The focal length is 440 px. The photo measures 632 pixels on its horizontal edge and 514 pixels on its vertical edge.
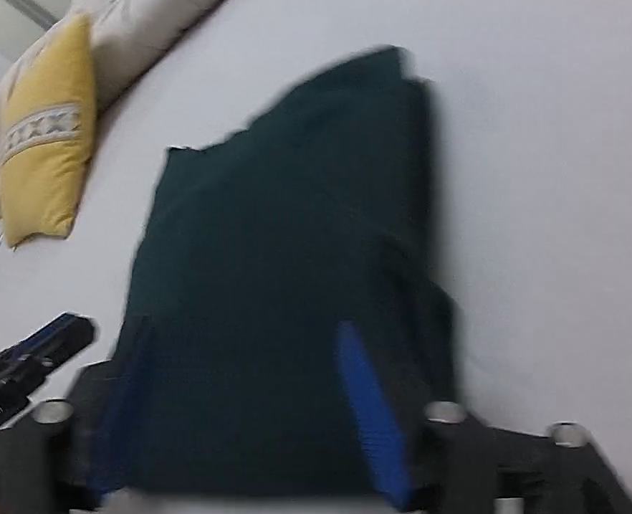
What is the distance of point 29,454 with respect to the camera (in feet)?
0.194

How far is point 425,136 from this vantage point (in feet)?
0.758

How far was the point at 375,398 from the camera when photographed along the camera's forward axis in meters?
0.092

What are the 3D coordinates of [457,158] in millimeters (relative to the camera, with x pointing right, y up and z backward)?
(74, 49, -215)

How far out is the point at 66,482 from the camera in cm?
5.7

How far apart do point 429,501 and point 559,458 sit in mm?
27

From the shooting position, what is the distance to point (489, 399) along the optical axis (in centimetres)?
15.6

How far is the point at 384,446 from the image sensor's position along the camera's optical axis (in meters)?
0.080

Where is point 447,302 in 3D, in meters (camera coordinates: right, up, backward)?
(0.057, -0.020, -0.185)

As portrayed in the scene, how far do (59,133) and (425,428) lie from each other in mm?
832

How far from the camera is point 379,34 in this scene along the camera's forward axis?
302 mm

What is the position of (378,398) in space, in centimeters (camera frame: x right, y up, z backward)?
(1.4, -3.0, -9.0)

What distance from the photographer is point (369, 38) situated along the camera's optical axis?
309 millimetres

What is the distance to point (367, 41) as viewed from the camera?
30.9 cm
